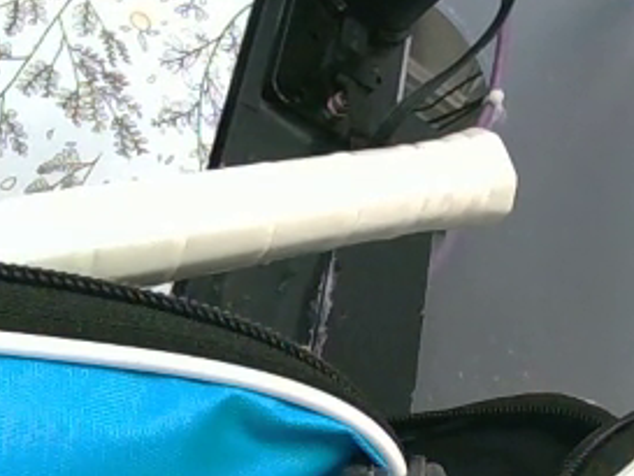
From the surface at (x=565, y=244) to the surface at (x=145, y=344) it is 17.4 inches.
The camera is separated from the surface at (x=549, y=59) by 24.1 inches.
Looking through the camera, the surface at (x=314, y=337) is about 15.4 inches away.
From the viewpoint, the surface at (x=565, y=244) is farther than the surface at (x=231, y=470) by approximately 15.9 inches.
